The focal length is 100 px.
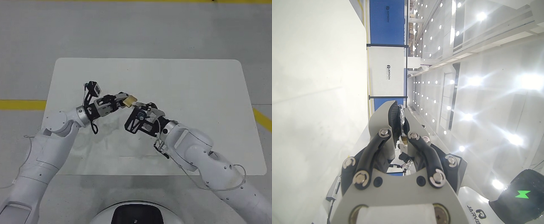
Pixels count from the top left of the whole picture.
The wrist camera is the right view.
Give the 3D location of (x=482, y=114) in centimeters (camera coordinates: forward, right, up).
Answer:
(370.8, 294.9, -10.0)

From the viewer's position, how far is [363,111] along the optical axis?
0.608 metres

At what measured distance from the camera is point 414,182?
6.0 centimetres

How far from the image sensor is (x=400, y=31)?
2520 mm

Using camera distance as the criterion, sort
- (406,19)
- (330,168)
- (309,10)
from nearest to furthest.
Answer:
(309,10)
(330,168)
(406,19)

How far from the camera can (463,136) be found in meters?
4.562

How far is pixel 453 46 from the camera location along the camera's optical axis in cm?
493.7

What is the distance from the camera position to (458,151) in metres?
4.799

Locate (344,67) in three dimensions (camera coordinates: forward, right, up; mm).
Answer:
(352, -212, 157)

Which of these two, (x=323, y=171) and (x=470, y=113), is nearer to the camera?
(x=323, y=171)

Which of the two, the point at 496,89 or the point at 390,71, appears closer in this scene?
the point at 390,71

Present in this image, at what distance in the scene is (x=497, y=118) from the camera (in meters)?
3.208

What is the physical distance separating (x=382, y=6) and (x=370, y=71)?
5.235ft

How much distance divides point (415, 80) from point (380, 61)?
6331 millimetres

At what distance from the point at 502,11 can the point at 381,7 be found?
3648 millimetres

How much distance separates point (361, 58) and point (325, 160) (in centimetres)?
50.2

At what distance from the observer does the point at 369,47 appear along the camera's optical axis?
8.486 feet
